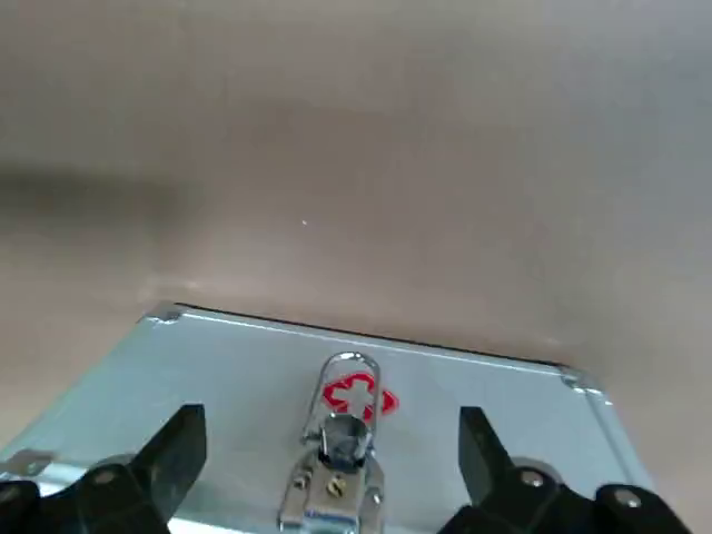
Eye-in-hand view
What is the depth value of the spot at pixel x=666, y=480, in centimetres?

Somewhere near 26.4 cm.

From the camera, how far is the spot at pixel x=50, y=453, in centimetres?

Roughly 14.8 cm from the viewpoint.

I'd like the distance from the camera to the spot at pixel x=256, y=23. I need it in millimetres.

Roughly 182 mm from the viewpoint.

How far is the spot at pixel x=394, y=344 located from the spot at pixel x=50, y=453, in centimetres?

About 15.4 cm apart.

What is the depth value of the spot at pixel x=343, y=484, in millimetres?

That's 137 mm.

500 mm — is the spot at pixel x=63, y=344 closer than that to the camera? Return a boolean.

true

